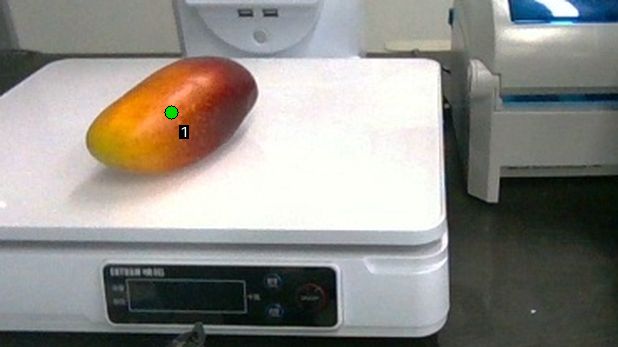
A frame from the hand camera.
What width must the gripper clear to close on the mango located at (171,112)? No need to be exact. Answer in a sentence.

I'd say 58 mm.

